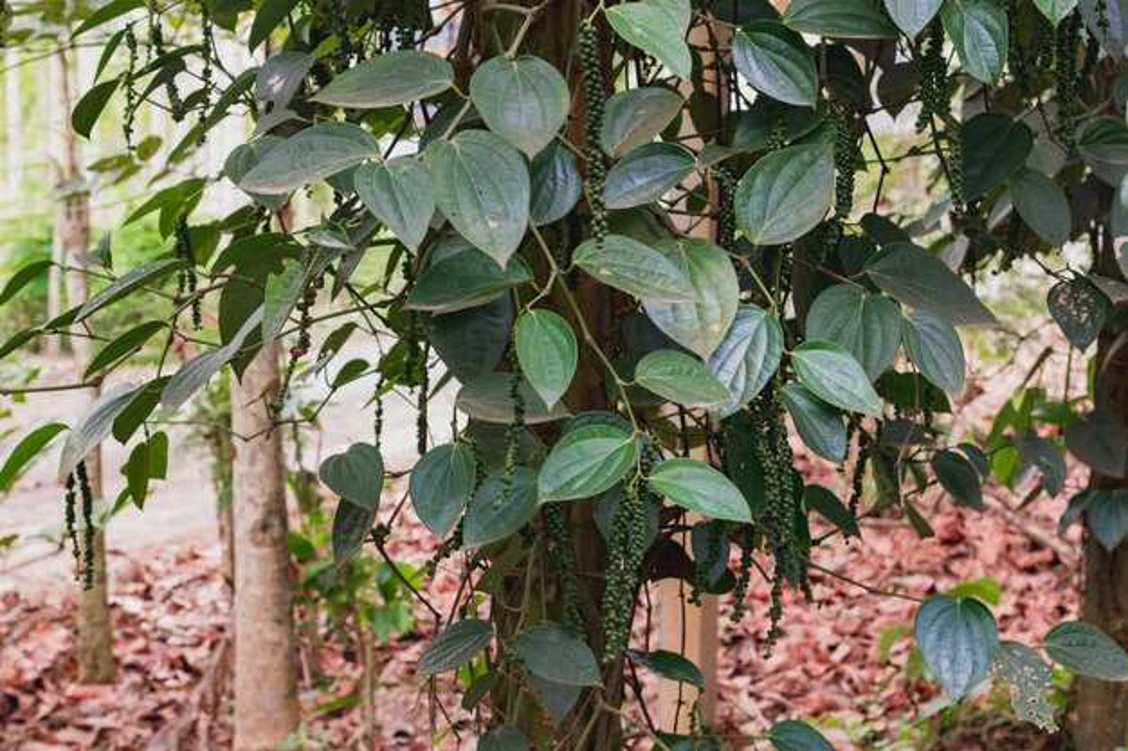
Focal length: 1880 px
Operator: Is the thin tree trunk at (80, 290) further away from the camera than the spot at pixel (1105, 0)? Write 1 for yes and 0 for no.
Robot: 1
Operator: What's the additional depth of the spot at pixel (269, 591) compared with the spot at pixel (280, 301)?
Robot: 1.56 metres, approximately.
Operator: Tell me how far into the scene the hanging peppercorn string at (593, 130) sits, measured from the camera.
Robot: It's roughly 1.18 metres from the lens.
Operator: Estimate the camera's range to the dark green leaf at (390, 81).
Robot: 1.18 metres from the camera.
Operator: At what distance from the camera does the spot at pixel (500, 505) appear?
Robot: The spot at pixel (500, 505) sits about 1.21 metres away.
